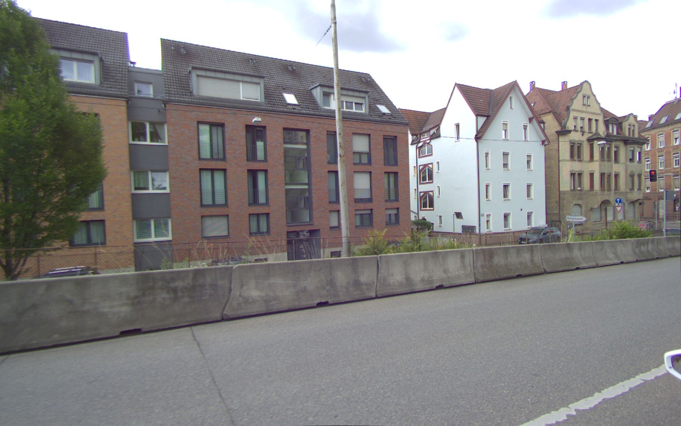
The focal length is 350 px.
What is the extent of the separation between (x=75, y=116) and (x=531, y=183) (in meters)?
37.8

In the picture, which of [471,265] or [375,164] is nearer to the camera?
[471,265]

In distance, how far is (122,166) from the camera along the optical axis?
1932 cm

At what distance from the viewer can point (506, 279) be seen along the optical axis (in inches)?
334

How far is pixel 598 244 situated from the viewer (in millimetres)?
12233

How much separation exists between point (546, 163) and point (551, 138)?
2.67 meters

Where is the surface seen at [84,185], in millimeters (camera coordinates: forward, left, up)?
(8688, 6431, 707)

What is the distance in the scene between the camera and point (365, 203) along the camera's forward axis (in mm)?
26722

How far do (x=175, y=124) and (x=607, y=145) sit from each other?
1810 inches

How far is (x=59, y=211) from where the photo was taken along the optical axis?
29.0ft

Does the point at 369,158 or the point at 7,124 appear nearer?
the point at 7,124

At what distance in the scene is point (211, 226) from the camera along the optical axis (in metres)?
21.8

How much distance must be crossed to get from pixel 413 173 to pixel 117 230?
29490mm

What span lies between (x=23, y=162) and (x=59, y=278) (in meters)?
11.7

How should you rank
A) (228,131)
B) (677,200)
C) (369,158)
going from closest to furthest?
1. (228,131)
2. (369,158)
3. (677,200)

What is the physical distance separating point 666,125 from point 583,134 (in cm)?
3189

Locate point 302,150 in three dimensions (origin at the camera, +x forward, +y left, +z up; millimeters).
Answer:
(25917, 3015, 4631)

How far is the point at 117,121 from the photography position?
19.2 meters

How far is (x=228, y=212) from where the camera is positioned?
2199cm

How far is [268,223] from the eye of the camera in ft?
76.0

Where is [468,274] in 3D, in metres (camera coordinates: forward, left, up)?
(8.47, -3.02, -1.38)

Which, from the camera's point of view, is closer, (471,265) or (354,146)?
(471,265)

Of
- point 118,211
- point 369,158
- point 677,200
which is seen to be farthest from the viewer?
point 677,200
